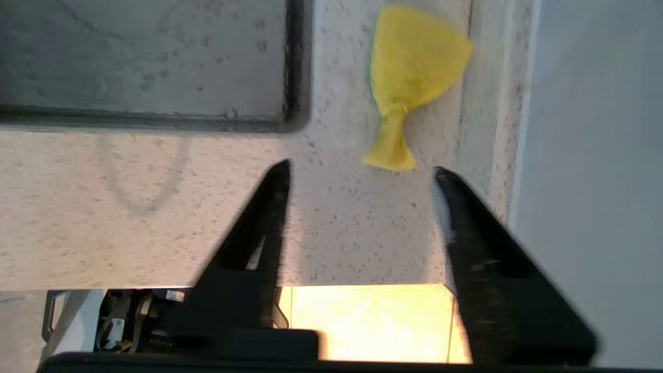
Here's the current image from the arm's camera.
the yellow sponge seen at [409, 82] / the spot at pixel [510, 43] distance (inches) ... 2.3
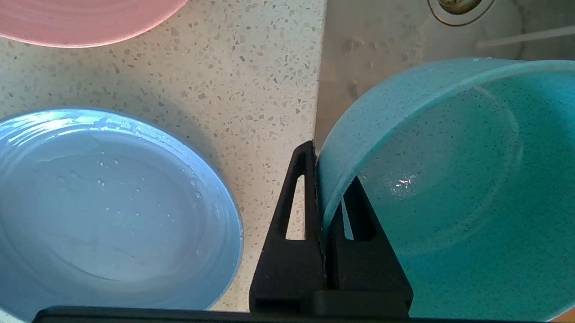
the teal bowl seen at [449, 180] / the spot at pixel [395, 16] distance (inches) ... 13.9
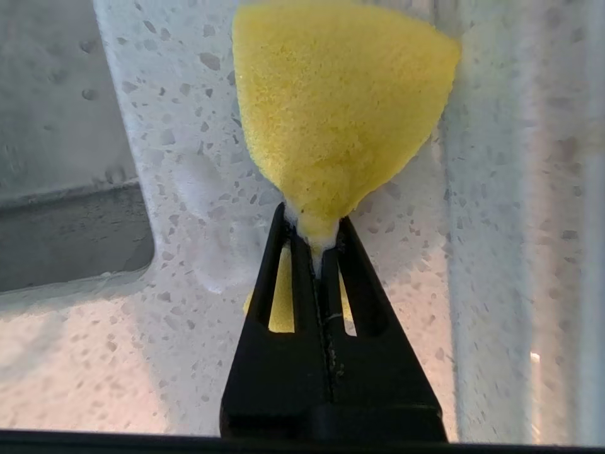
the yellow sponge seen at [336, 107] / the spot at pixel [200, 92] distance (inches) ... 1.8
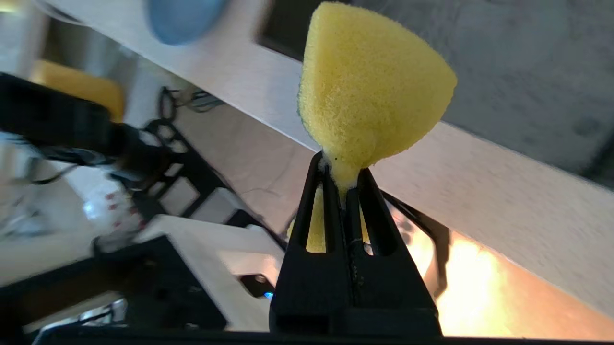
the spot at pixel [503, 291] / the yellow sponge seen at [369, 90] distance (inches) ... 50.6
